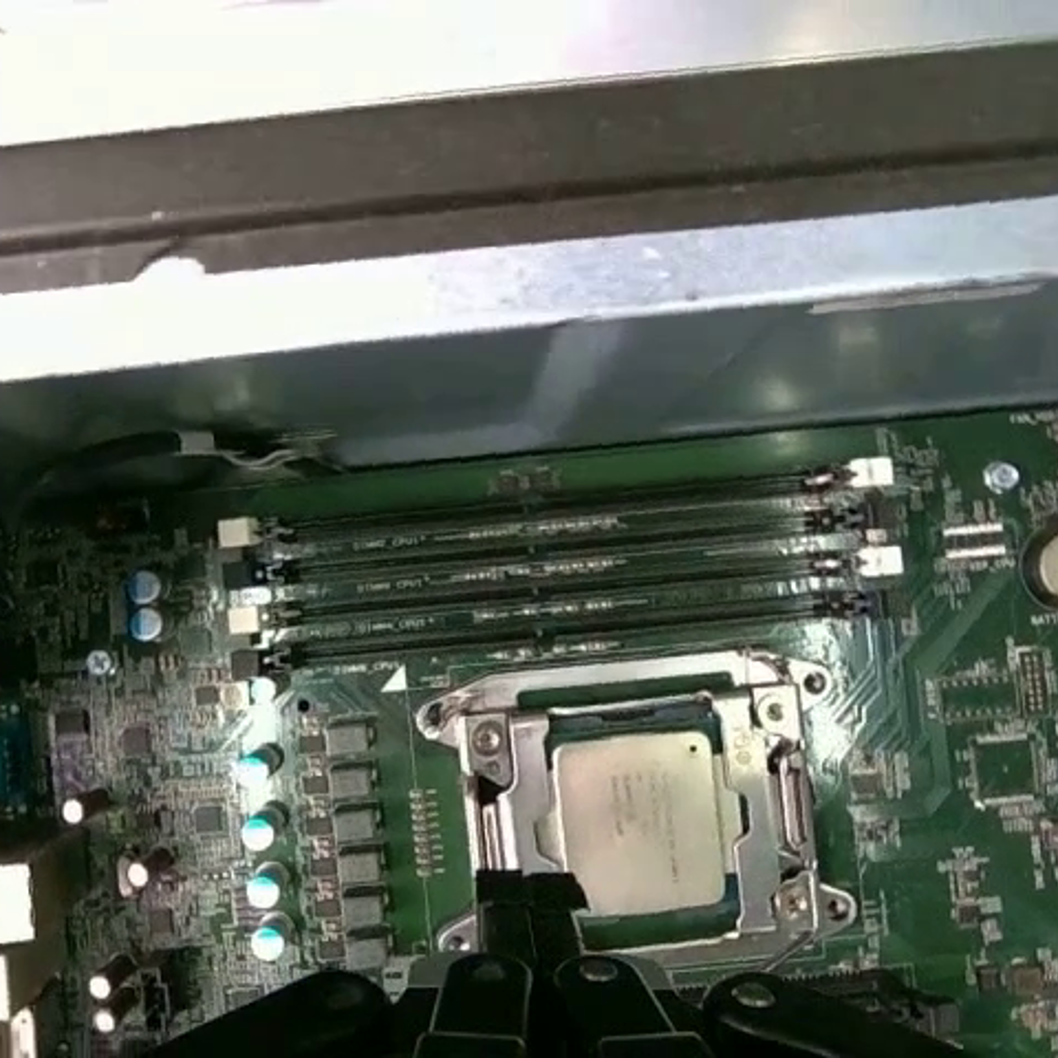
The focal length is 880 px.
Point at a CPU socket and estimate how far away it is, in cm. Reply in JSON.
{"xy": [649, 776], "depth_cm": 20.7}
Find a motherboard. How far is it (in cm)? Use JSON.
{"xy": [816, 693], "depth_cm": 21.6}
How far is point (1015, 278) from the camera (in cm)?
7.0
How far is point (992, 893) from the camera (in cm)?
21.3
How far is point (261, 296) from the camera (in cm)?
6.9
